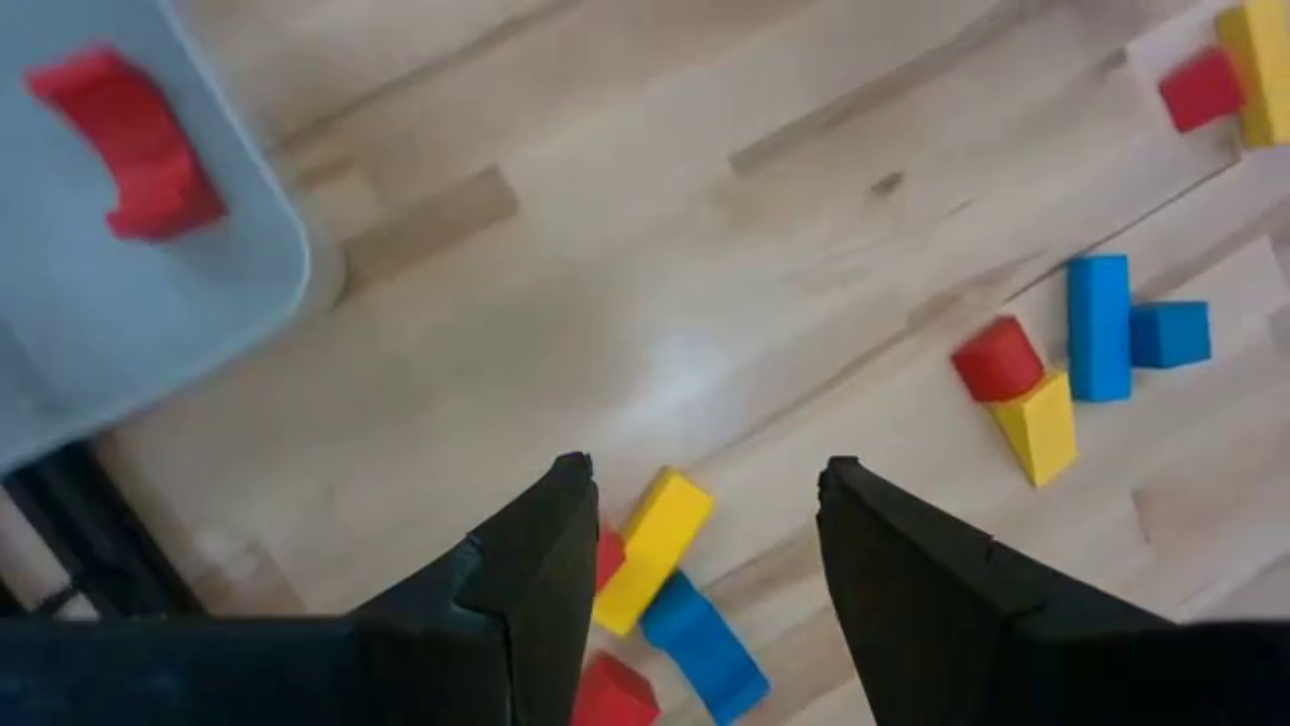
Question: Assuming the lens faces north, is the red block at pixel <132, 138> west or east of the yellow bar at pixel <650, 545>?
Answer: west

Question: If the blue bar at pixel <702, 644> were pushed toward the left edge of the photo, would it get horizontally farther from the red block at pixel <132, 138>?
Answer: no

